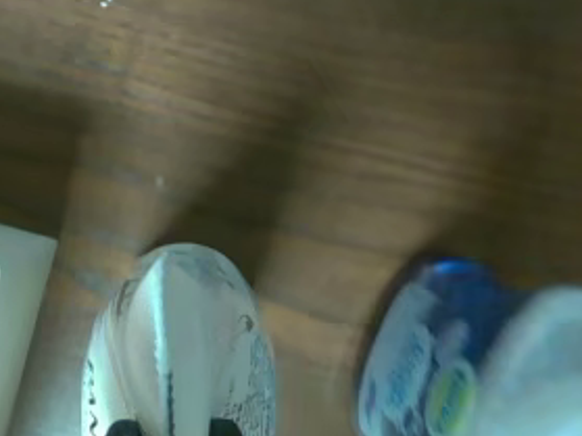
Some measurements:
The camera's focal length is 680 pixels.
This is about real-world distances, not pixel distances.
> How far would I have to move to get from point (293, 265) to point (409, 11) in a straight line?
Point (409, 11) lies at a distance from point (293, 265) of about 108 millimetres.
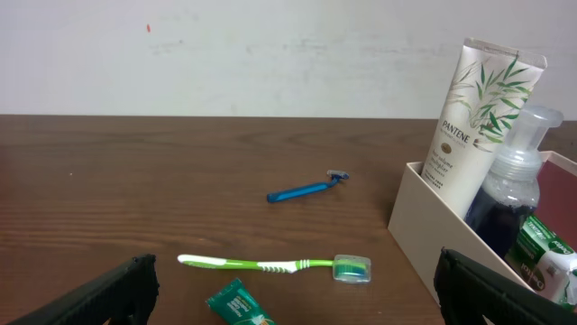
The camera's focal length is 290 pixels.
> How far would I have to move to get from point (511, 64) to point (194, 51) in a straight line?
Point (194, 51) lies at a distance from point (511, 64) of about 491 millimetres.
